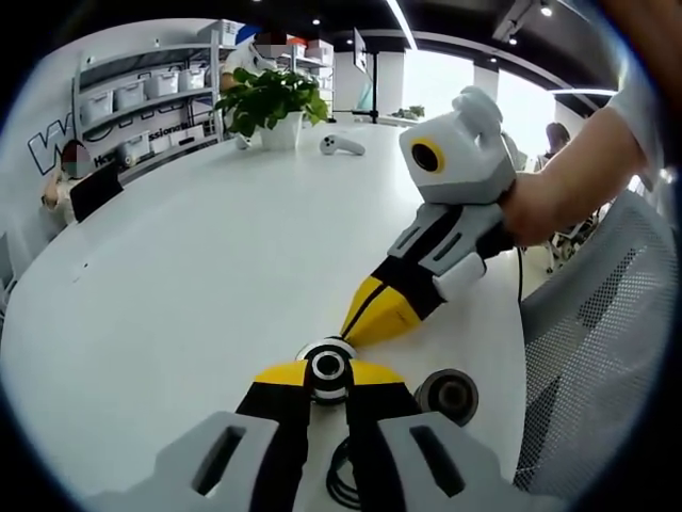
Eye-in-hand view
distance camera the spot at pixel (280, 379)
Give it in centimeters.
about 8.8 cm
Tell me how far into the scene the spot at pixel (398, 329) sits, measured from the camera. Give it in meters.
about 0.131 m
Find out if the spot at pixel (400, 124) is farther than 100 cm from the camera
yes
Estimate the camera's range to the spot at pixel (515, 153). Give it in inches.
about 20.7 in
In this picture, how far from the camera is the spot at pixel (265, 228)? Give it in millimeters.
about 275 mm
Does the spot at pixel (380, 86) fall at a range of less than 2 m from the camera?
no
